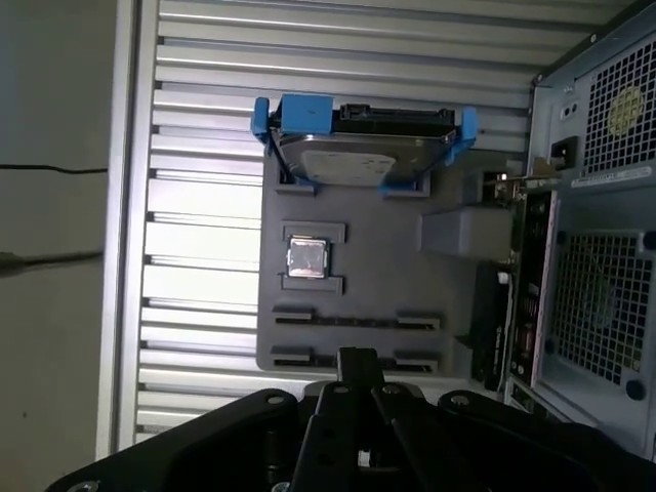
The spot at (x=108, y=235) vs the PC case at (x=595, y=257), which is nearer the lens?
The PC case at (x=595, y=257).
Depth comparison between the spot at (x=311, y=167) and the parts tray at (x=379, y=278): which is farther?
The parts tray at (x=379, y=278).
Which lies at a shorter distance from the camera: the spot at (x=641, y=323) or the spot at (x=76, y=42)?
The spot at (x=641, y=323).
